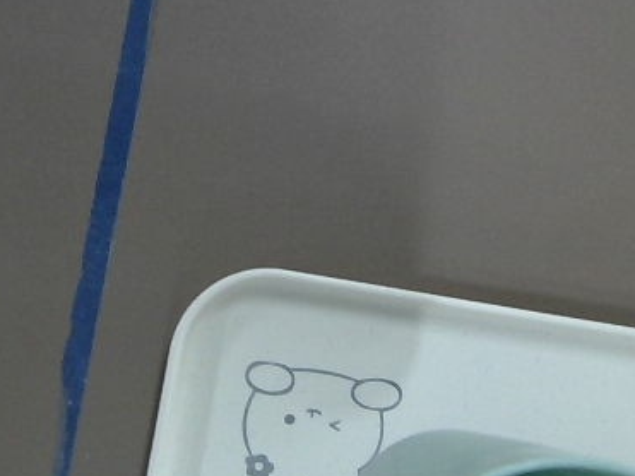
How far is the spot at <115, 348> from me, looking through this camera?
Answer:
approx. 0.289 m
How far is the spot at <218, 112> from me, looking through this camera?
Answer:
approx. 0.292 m
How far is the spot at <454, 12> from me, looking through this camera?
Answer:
approx. 0.306 m
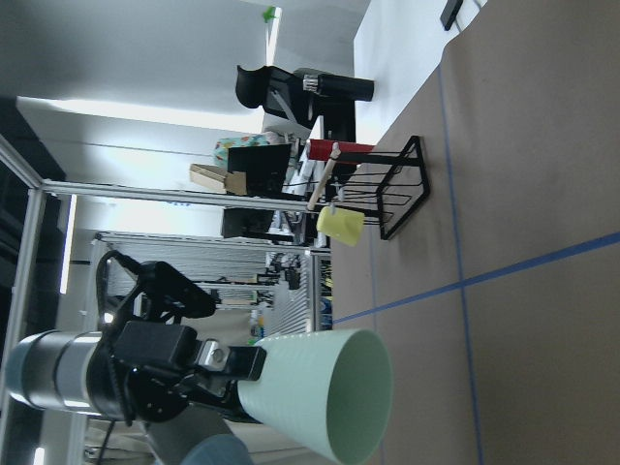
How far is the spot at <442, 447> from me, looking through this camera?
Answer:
approx. 0.727 m
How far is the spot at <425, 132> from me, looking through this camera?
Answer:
approx. 0.844 m
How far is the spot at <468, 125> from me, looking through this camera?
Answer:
approx. 0.699 m
